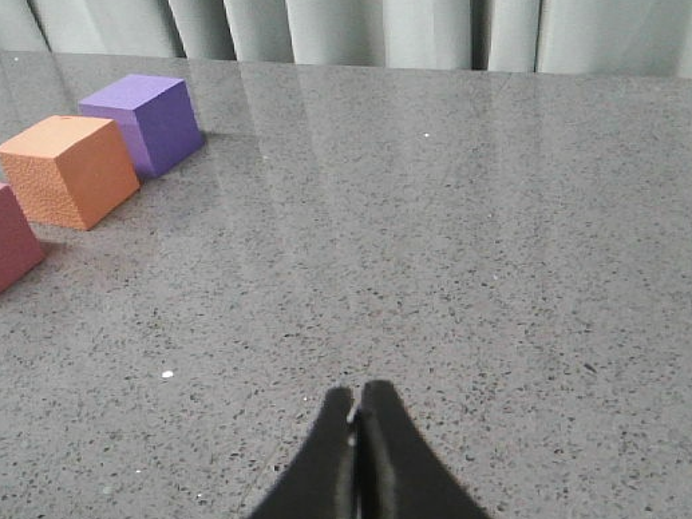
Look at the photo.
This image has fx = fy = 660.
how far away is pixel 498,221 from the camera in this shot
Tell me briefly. It's 42.0cm away.
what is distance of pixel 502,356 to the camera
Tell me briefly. I'd say 32.6cm.
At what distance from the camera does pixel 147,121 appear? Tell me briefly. Depth: 51.0cm.
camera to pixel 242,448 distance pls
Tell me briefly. Somewhere near 30.3cm.
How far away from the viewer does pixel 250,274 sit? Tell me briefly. 40.9cm.
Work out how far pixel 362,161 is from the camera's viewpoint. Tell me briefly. Roughly 51.0cm.
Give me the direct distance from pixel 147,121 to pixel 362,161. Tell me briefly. It's about 16.7cm.
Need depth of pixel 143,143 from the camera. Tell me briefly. I'd say 51.4cm.
